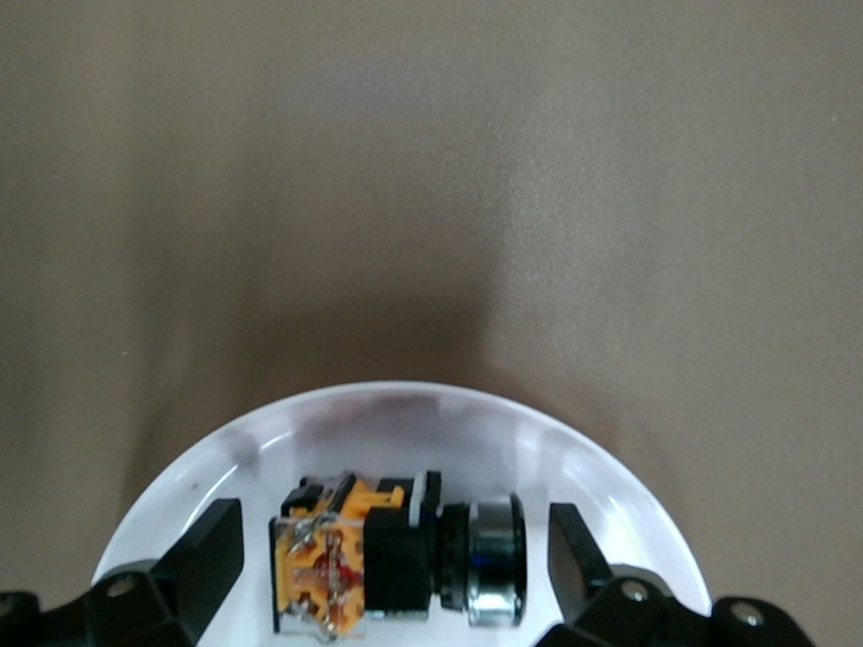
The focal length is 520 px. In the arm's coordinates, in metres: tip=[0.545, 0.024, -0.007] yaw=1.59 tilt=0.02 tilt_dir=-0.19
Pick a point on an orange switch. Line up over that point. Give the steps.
Orange switch: pixel (393, 568)
Where the gripper would land: (400, 515)
Error right in the picture ≈ 0.000 m
Error up in the picture ≈ 0.001 m
Picture right, in the arm's axes = (cos(yaw), sin(yaw)) = (cos(1.59), sin(1.59)) = (-0.019, 1.000)
Picture up, in the arm's axes = (-sin(yaw), cos(yaw)) = (-1.000, -0.019)
Move = error right × picture right + error up × picture up = 0.000 × (-0.019, 1.000) + 0.001 × (-1.000, -0.019) = (-0.001, 0.000) m
Target = tip + move = (0.545, 0.024) + (-0.001, 0.000) = (0.544, 0.024) m
Length of the move = √((-0.001)² + 0.000²) = 0.001 m
Lined up before moving (within 0.02 m)? 0.001 < 0.02, so yes
